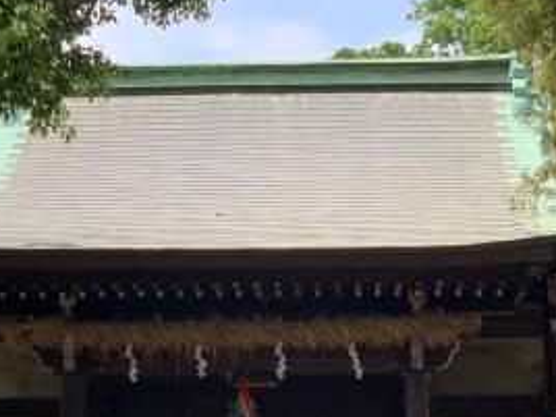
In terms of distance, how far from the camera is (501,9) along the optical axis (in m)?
15.8

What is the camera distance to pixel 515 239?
1492 centimetres

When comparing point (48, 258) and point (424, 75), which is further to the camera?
point (424, 75)

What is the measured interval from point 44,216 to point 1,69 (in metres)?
5.29

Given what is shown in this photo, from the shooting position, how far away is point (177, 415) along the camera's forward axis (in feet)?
57.5

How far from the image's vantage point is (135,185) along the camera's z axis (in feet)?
61.7

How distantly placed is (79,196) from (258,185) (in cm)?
208

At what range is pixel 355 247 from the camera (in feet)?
49.7

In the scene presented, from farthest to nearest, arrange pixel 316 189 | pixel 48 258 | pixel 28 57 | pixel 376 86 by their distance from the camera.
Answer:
pixel 376 86 → pixel 316 189 → pixel 48 258 → pixel 28 57

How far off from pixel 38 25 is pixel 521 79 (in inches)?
391

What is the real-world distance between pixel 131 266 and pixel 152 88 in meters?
6.88

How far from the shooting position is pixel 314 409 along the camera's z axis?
1741 centimetres

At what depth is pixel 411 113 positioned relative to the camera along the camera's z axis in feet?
69.0

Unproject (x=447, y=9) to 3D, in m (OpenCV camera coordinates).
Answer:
(4.44, -5.23, 42.78)

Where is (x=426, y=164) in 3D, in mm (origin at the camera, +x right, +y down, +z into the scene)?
(1774, -519, 19362)

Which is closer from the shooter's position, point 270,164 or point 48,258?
point 48,258

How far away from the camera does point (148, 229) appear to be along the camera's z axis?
16740 mm

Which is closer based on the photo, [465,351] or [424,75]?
[465,351]

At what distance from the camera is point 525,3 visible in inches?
611

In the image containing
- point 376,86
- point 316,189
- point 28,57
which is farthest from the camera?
point 376,86

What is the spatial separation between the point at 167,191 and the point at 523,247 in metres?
5.17

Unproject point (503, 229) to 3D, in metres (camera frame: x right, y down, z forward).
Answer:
(2.33, 0.22, 16.78)

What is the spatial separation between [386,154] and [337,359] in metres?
4.40
